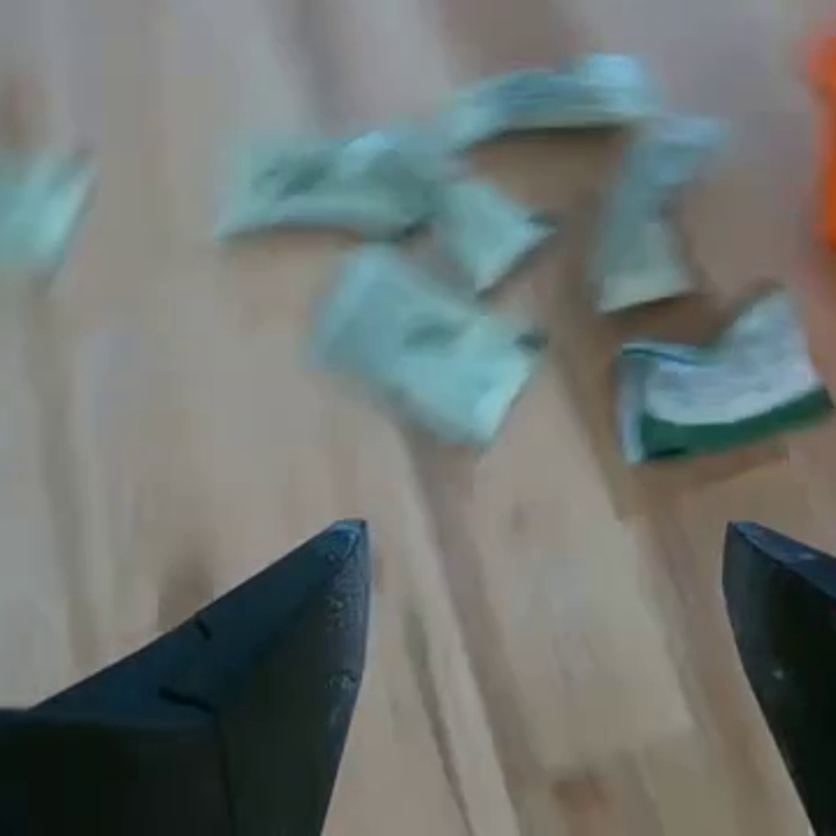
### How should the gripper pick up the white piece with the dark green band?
Close the jaws gently on its opposite sides, keeping low to the surface because it is small and lies nearly flat.

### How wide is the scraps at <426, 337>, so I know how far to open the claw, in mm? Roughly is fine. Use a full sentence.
The width of the scraps at <426, 337> is 34mm.

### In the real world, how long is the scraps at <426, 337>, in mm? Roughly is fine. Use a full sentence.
A ruler laid along the scraps at <426, 337> would read about 59mm.

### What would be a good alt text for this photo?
A dark two-jawed gripper over a wooden surface scattered with small, crumpled pale green pieces.

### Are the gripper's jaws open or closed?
Open

